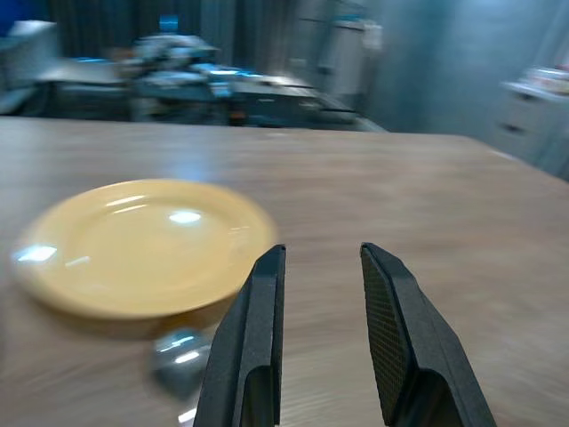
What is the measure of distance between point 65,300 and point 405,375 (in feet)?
0.82

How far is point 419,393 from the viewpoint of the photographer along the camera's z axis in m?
0.07

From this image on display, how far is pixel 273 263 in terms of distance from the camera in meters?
0.09

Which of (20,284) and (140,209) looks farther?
(140,209)

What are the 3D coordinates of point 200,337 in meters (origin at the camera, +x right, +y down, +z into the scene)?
(-0.056, 0.085, 0.234)

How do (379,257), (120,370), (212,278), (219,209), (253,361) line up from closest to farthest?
(253,361)
(379,257)
(120,370)
(212,278)
(219,209)

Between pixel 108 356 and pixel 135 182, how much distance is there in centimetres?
20.3

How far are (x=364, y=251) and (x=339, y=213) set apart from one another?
0.32 meters

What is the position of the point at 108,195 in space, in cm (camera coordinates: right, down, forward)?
(-17.8, -1.2, 35.8)

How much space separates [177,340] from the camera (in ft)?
0.76

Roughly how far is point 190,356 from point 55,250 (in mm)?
146

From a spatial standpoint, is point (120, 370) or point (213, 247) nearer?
point (120, 370)

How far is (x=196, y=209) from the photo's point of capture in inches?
14.65

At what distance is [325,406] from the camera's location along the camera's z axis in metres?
0.21

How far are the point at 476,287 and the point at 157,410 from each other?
0.29 meters

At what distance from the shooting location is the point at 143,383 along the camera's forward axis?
211 millimetres

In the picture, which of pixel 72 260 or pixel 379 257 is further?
pixel 72 260

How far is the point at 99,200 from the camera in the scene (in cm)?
34.8

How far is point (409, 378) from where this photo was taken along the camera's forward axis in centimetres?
6.8

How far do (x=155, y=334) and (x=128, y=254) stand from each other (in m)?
0.09

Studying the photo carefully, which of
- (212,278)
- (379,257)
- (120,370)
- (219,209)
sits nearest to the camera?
(379,257)

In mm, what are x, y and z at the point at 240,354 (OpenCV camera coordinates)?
(-9, 28, 67)

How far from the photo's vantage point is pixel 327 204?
442 mm
